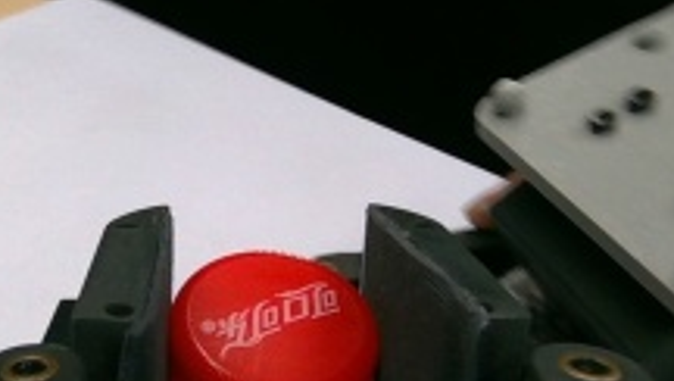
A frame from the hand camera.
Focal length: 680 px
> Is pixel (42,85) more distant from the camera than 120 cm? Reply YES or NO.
NO.
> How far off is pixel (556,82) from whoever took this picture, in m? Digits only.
0.129
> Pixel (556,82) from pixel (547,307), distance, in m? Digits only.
0.054
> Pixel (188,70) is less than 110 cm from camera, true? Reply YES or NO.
YES.
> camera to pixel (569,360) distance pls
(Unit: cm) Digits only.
7.8
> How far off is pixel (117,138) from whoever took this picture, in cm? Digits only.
46.2
